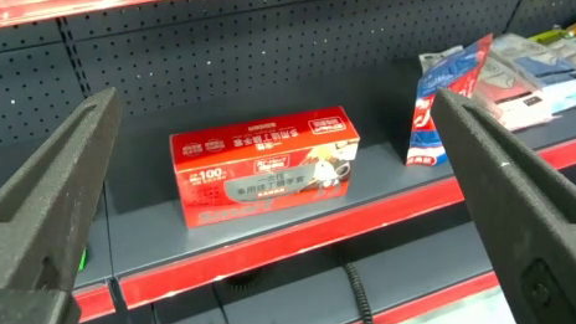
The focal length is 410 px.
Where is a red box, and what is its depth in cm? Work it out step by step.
Location: (257, 166)
Edge pixels: (176, 182), (357, 146)
Size in the image = sqrt((357 - 176)^2 + (182 - 146)^2) = 185 px
Physical size ≈ 23.4 cm
Distance from the camera = focal length * physical size / size in the image = 410 * 23.4 / 185 = 51.9 cm
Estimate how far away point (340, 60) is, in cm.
81.3
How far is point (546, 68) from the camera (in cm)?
74.3
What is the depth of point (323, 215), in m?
0.582
